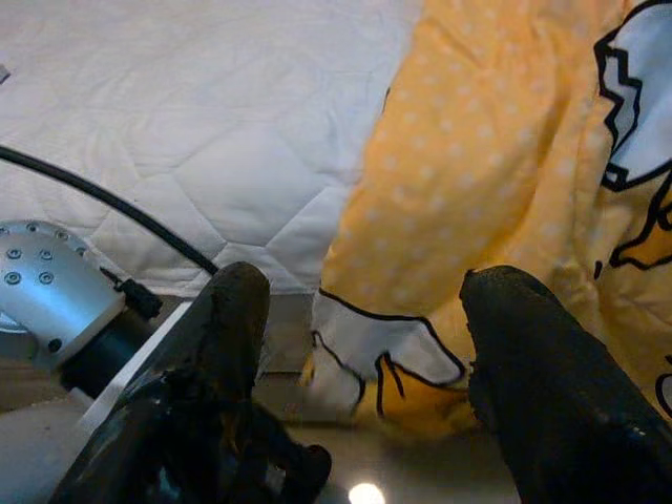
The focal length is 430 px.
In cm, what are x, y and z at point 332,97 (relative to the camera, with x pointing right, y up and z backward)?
(-0.2, 14.5, -40.4)

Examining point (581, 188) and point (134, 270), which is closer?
point (581, 188)

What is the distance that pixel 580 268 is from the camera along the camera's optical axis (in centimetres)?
32.0

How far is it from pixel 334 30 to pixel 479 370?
47.5 centimetres

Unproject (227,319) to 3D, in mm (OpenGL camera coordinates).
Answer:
(-19, -13, -76)

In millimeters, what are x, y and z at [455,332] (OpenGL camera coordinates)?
(106, -73, -374)

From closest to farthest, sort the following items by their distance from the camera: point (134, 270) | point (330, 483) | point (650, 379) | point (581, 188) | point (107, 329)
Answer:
point (107, 329) → point (581, 188) → point (650, 379) → point (134, 270) → point (330, 483)

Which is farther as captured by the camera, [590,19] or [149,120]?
[149,120]

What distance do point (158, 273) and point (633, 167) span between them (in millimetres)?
434

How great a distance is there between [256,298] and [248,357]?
15 millimetres

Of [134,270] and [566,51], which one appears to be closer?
[566,51]

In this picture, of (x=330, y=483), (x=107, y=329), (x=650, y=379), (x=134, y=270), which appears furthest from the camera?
(x=330, y=483)

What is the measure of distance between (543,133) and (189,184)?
1.011 feet

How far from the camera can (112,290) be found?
22.5 cm

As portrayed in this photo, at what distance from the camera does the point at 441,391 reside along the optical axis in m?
0.405

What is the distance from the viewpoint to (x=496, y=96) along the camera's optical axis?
1.085 feet

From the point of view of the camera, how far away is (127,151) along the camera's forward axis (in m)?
0.439

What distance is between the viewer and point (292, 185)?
14.82 inches

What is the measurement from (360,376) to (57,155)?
0.404m

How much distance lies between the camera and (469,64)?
1.151ft

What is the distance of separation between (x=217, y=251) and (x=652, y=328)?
15.08 inches

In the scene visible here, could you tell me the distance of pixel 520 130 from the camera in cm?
31.6

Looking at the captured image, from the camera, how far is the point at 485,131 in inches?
12.77
